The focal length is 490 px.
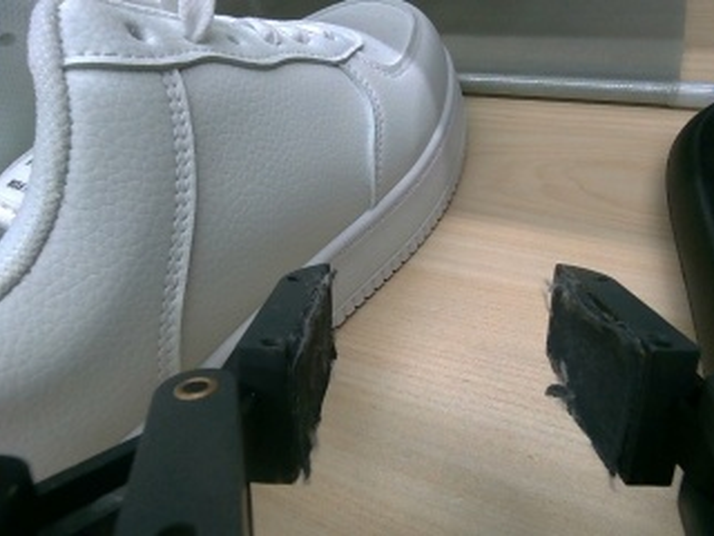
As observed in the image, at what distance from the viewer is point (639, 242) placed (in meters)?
0.17

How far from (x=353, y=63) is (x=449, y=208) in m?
0.07

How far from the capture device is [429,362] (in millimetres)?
151

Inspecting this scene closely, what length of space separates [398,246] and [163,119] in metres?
0.09

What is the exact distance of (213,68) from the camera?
116mm

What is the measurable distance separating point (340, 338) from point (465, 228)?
67mm

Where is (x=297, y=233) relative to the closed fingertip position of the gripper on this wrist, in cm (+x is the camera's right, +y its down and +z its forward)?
(-3.4, -1.6, 2.3)

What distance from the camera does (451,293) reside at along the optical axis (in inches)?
6.64

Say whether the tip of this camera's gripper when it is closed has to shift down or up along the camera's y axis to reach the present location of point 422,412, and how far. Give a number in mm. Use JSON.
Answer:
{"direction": "down", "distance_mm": 36}

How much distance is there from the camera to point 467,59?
0.925ft

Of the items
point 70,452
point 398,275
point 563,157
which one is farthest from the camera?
point 563,157

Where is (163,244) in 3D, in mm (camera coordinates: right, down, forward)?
(-39, -5, 102)

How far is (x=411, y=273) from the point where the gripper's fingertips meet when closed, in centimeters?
6.8

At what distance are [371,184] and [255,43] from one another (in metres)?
0.05

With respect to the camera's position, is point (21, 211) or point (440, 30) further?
point (440, 30)

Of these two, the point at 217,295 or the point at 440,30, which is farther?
the point at 440,30

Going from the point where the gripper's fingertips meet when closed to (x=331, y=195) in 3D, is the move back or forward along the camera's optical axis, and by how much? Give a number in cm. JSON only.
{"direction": "forward", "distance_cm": 3.2}

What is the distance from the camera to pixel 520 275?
0.17 meters

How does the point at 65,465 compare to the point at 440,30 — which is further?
the point at 440,30

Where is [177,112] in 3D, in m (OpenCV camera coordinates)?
(-0.037, -0.033, 0.105)

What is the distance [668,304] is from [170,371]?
145mm

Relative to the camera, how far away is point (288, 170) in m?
0.13

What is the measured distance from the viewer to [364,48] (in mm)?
177

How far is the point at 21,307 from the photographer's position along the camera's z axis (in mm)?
87

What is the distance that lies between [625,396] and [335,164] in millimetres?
101

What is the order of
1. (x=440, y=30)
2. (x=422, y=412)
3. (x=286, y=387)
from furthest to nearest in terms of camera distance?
(x=440, y=30) > (x=422, y=412) > (x=286, y=387)

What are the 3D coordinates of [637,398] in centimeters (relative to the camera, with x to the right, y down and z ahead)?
(4.1, 1.9, 6.7)
